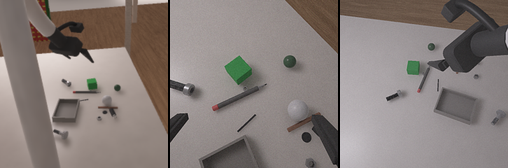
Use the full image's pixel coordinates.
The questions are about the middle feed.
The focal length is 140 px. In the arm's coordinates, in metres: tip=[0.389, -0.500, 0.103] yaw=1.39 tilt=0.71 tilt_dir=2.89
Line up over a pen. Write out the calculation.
Pen: pixel (237, 97)
Going straight down, the gripper lands at: (252, 124)
Offset right in the image ≈ -0.031 m
Offset up in the image ≈ 0.051 m
Image right, in the arm's axes = (cos(yaw), sin(yaw)) = (cos(1.39), sin(1.39)) = (0.180, 0.984)
Image up, in the arm's axes = (-sin(yaw), cos(yaw)) = (-0.984, 0.180)
Move = offset right × image right + offset up × image up = -0.031 × (0.180, 0.984) + 0.051 × (-0.984, 0.180) = (-0.056, -0.021) m
Target = tip + move = (0.389, -0.500) + (-0.056, -0.021) = (0.333, -0.521) m
Distance to move = √((-0.056)² + (-0.021)²) = 0.060 m
Lined up already (within 0.02 m)? 0.060 ≥ 0.02, so no
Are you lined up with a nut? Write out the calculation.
Nut: pixel (313, 163)
Going straight down, the gripper lands at: (252, 124)
Offset right in the image ≈ 0.112 m
Offset up in the image ≈ -0.065 m
Image right, in the arm's axes = (cos(yaw), sin(yaw)) = (cos(1.39), sin(1.39)) = (0.180, 0.984)
Image up, in the arm's axes = (-sin(yaw), cos(yaw)) = (-0.984, 0.180)
Move = offset right × image right + offset up × image up = 0.112 × (0.180, 0.984) + (-0.065) × (-0.984, 0.180) = (0.084, 0.099) m
Target = tip + move = (0.389, -0.500) + (0.084, 0.099) = (0.473, -0.401) m
Distance to move = √(0.084² + 0.099²) = 0.130 m
Lined up (within 0.02 m)? 0.130 ≥ 0.02, so no
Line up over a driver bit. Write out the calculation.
Driver bit: pixel (246, 123)
Going straight down, the gripper lands at: (252, 124)
Offset right in the image ≈ -0.011 m
Offset up in the image ≈ 0.003 m
Image right, in the arm's axes = (cos(yaw), sin(yaw)) = (cos(1.39), sin(1.39)) = (0.180, 0.984)
Image up, in the arm's axes = (-sin(yaw), cos(yaw)) = (-0.984, 0.180)
Move = offset right × image right + offset up × image up = -0.011 × (0.180, 0.984) + 0.003 × (-0.984, 0.180) = (-0.005, -0.010) m
Target = tip + move = (0.389, -0.500) + (-0.005, -0.010) = (0.384, -0.510) m
Distance to move = √((-0.005)² + (-0.010)²) = 0.011 m
Lined up already (within 0.02 m)? 0.011 < 0.02, so yes
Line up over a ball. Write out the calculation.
Ball: pixel (298, 110)
Going straight down, the gripper lands at: (252, 124)
Offset right in the image ≈ 0.083 m
Offset up in the image ≈ 0.024 m
Image right, in the arm's axes = (cos(yaw), sin(yaw)) = (cos(1.39), sin(1.39)) = (0.180, 0.984)
Image up, in the arm's axes = (-sin(yaw), cos(yaw)) = (-0.984, 0.180)
Move = offset right × image right + offset up × image up = 0.083 × (0.180, 0.984) + 0.024 × (-0.984, 0.180) = (-0.009, 0.086) m
Target = tip + move = (0.389, -0.500) + (-0.009, 0.086) = (0.380, -0.414) m
Distance to move = √((-0.009)² + 0.086²) = 0.086 m
Lined up already (within 0.02 m)? 0.086 ≥ 0.02, so no
